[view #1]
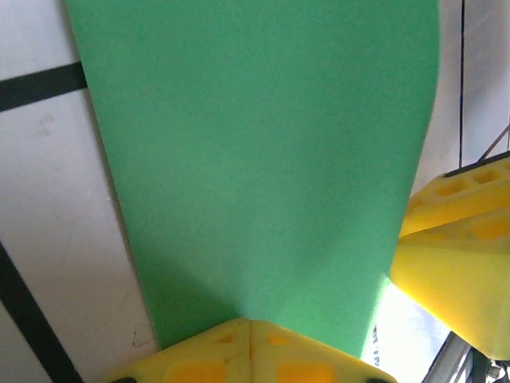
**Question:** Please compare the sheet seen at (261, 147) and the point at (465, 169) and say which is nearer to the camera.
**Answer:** the sheet seen at (261, 147)

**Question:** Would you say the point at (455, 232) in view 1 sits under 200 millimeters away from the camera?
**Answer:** yep

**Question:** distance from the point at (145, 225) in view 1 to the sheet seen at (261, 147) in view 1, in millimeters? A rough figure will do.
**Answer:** 34 millimeters

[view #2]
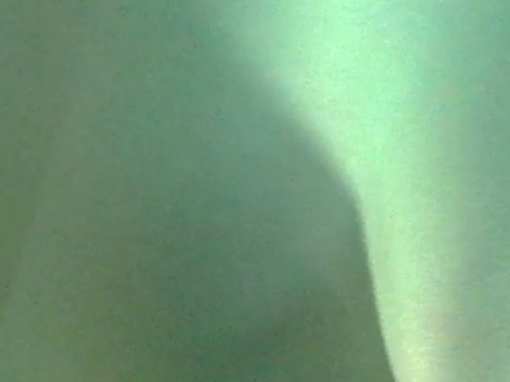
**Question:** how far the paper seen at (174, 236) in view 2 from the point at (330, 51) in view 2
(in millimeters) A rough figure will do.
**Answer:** 31 millimeters

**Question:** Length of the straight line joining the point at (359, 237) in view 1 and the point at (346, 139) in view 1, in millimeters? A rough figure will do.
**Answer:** 35 millimeters

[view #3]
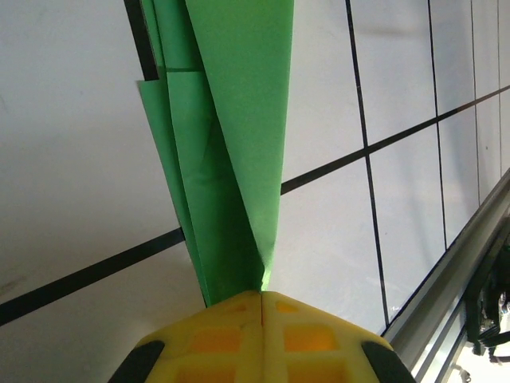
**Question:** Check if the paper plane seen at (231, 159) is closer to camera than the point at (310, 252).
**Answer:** yep

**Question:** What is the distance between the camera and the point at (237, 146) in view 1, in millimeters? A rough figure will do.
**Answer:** 84 millimeters

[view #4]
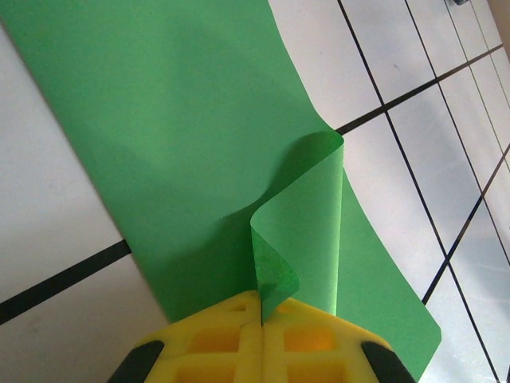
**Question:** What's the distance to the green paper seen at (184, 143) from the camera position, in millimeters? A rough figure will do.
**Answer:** 98 millimeters

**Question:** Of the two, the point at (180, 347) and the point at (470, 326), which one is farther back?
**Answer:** the point at (470, 326)

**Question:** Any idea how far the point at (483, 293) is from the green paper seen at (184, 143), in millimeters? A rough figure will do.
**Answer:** 234 millimeters

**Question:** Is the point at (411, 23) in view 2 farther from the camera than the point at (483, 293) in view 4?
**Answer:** nope

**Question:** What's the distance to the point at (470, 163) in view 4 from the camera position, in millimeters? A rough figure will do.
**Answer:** 253 millimeters

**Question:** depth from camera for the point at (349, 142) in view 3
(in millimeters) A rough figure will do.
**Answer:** 140 millimeters

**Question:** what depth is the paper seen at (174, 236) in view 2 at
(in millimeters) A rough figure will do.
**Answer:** 86 millimeters

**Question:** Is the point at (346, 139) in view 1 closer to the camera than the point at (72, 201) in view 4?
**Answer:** nope

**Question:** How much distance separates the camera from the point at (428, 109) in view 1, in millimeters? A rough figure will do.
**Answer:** 156 millimeters

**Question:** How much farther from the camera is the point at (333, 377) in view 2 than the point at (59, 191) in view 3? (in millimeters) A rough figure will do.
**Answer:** 26 millimeters

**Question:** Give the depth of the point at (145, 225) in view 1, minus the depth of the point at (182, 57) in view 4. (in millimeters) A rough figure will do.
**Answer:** -34 millimeters

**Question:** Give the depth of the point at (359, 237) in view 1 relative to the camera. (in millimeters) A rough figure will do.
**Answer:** 127 millimeters

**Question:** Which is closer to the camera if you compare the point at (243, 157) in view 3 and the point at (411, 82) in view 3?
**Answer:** the point at (243, 157) in view 3

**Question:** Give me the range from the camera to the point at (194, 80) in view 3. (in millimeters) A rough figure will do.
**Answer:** 82 millimeters

